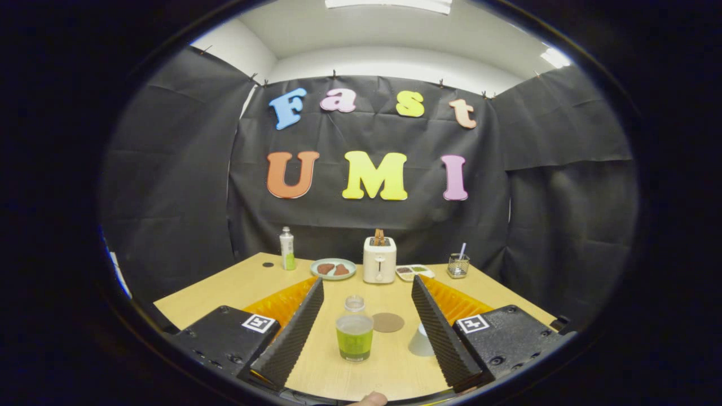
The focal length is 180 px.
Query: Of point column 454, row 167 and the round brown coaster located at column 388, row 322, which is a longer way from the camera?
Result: Point column 454, row 167.
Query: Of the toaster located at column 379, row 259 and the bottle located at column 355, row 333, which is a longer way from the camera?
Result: The toaster.
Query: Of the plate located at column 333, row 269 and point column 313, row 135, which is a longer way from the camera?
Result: Point column 313, row 135.
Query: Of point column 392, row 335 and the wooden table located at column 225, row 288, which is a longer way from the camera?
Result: The wooden table located at column 225, row 288.
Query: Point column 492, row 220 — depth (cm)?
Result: 91.4 cm.
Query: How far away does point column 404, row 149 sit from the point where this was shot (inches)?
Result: 37.8 in.
